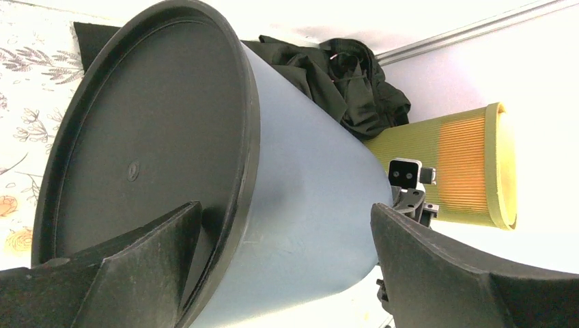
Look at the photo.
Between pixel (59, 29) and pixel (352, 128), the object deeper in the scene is pixel (352, 128).
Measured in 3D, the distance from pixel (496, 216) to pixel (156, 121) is 23.3 in.
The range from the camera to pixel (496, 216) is 20.9 in.
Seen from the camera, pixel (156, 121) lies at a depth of 7.0 in.
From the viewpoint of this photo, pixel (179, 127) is 6.4 in away.
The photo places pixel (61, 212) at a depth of 8.4 in.
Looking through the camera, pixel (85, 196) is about 8.0 in away.
